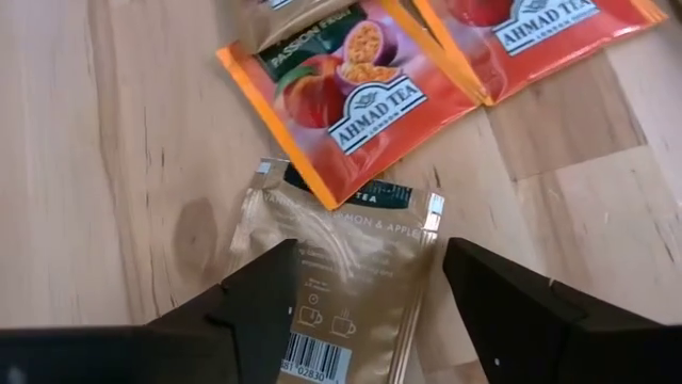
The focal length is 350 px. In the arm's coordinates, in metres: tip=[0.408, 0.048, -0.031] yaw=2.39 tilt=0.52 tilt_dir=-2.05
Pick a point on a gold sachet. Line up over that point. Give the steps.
Gold sachet: at (346, 271)
Where the gripper would land: (380, 250)
Offset right in the image ≈ -0.012 m
Offset up in the image ≈ -0.007 m
Image right, in the arm's axes = (cos(yaw), sin(yaw)) = (cos(2.39), sin(2.39)) = (-0.731, 0.683)
Image up, in the arm's axes = (-sin(yaw), cos(yaw)) = (-0.683, -0.731)
Move = offset right · image right + offset up · image up = -0.012 · (-0.731, 0.683) + (-0.007) · (-0.683, -0.731) = (0.014, -0.003) m
Target = tip + move = (0.408, 0.048) + (0.014, -0.003) = (0.422, 0.045) m
Length of the move = √(0.014² + (-0.003)²) = 0.014 m
Lined up before moving (within 0.02 m)? 0.014 < 0.02, so yes
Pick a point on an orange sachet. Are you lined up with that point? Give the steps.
Orange sachet: at (352, 96)
Where the gripper would land: (380, 250)
Offset right in the image ≈ -0.010 m
Offset up in the image ≈ 0.051 m
Image right, in the arm's axes = (cos(yaw), sin(yaw)) = (cos(2.39), sin(2.39)) = (-0.731, 0.683)
Image up, in the arm's axes = (-sin(yaw), cos(yaw)) = (-0.683, -0.731)
Move = offset right · image right + offset up · image up = -0.010 · (-0.731, 0.683) + 0.051 · (-0.683, -0.731) = (-0.028, -0.044) m
Target = tip + move = (0.408, 0.048) + (-0.028, -0.044) = (0.380, 0.004) m
Length of the move = √((-0.028)² + (-0.044)²) = 0.052 m
Lined up (within 0.02 m)? 0.052 ≥ 0.02, so no
